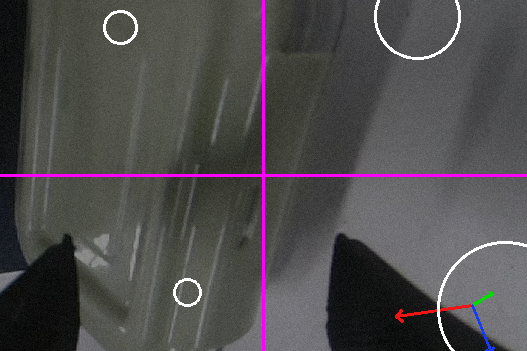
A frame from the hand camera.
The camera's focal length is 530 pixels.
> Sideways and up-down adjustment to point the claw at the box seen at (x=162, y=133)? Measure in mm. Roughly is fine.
left: 10 millimeters / up: 20 millimeters
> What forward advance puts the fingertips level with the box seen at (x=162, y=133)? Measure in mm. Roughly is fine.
roughly 32 millimeters
